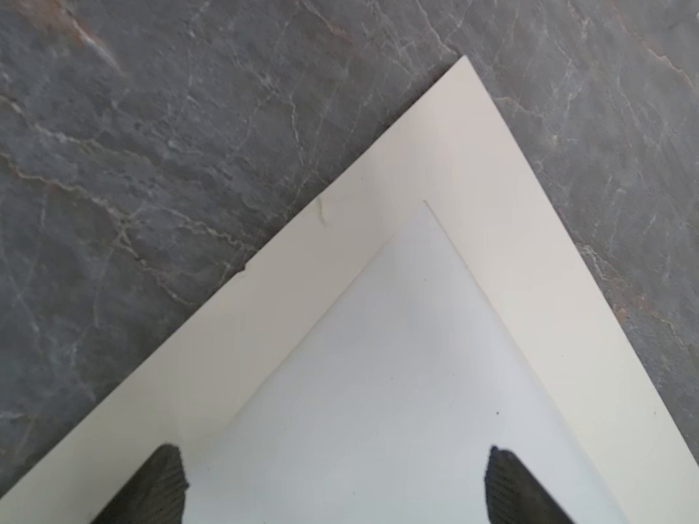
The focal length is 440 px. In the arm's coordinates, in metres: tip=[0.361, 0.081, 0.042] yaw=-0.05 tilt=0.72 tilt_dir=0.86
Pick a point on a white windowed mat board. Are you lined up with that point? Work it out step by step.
White windowed mat board: pixel (448, 161)
Going straight down, the gripper lands at: (277, 421)
Error right in the image ≈ 0.064 m
Error up in the image ≈ 0.074 m
Image right, in the arm's axes = (cos(yaw), sin(yaw)) = (cos(-0.05), sin(-0.05)) = (0.999, -0.050)
Image up, in the arm's axes = (-sin(yaw), cos(yaw)) = (0.050, 0.999)
Move = error right · image right + error up · image up = 0.064 · (0.999, -0.050) + 0.074 · (0.050, 0.999) = (0.068, 0.071) m
Target = tip + move = (0.361, 0.081) + (0.068, 0.071) = (0.429, 0.152) m
Distance to move = √(0.068² + 0.071²) = 0.098 m
Lined up (within 0.02 m)? 0.098 ≥ 0.02, so no
